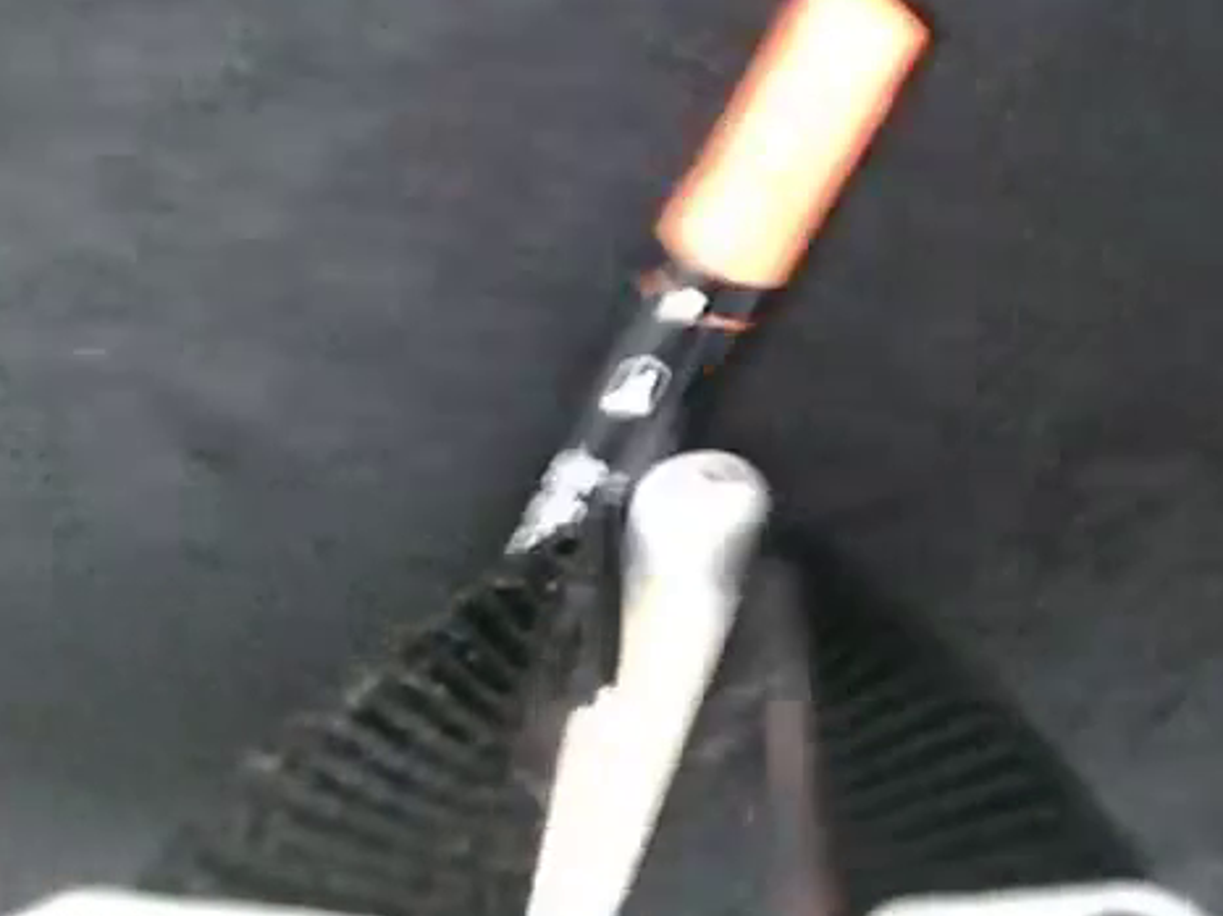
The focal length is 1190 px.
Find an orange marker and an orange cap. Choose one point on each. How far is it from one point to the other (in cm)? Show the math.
Orange marker: pixel (738, 224), depth ≈ 10.6 cm
Orange cap: pixel (814, 93), depth ≈ 10.0 cm
Difference across the image ≈ 1.2 cm
Depth difference = 10.6 − 10.0 = 0.6 cm
Straight-line distance = √(difference across the image² + depth difference²) = √(1.2² + 0.6²) = 1.3 cm
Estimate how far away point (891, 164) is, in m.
0.106
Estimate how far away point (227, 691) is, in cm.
14.6
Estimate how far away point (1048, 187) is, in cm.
10.6
